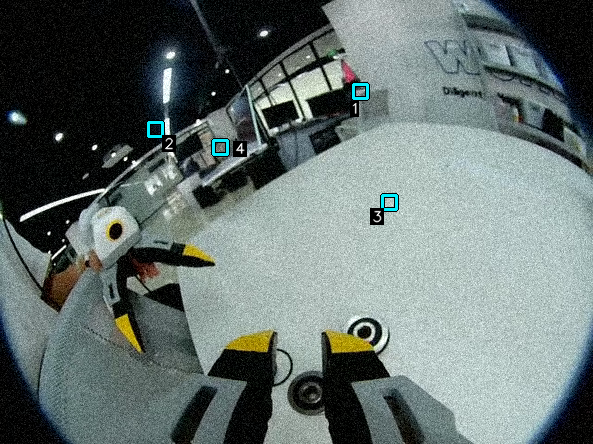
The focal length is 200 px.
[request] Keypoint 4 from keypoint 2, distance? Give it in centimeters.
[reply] 184.6
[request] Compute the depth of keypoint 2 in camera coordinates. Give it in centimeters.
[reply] 323.6
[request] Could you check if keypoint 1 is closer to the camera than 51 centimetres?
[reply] No
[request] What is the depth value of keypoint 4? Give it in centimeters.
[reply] 405.3
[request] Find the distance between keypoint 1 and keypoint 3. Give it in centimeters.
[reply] 139.7
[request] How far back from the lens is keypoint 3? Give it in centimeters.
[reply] 31.2
